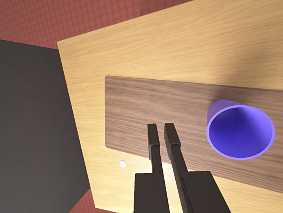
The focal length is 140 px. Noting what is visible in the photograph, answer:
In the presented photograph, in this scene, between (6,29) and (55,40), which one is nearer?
(55,40)

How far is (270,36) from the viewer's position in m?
0.25

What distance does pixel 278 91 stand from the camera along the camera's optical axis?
26.1cm

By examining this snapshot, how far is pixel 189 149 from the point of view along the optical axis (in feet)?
1.12

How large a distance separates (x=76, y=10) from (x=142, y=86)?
4.250ft

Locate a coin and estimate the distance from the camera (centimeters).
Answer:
[123, 163], 41.7 centimeters

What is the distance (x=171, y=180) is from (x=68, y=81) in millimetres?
407

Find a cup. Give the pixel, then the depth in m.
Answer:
(238, 130), 0.259 m

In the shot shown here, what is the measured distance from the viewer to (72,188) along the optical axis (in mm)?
535

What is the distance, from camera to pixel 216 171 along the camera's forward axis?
33.2cm

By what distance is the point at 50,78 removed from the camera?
1.576 ft

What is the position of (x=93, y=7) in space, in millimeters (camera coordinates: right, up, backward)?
(-395, 818, -1154)

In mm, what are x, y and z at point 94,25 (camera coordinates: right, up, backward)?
(-396, 684, -1187)

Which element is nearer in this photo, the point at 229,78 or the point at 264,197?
the point at 229,78

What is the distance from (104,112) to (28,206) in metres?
0.34

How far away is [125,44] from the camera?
1.105 ft

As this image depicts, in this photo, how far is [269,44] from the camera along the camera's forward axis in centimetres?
25.2

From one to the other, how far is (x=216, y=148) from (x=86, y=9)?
1431 mm

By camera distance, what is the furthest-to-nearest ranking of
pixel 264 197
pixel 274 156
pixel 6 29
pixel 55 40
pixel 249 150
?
1. pixel 6 29
2. pixel 55 40
3. pixel 264 197
4. pixel 274 156
5. pixel 249 150
